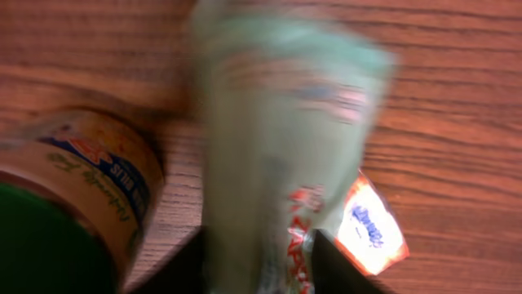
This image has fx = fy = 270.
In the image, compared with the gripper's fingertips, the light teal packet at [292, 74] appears higher.
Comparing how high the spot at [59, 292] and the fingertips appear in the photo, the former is lower.
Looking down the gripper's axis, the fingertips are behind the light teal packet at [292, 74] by 4.8 cm.
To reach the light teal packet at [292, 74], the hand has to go right.
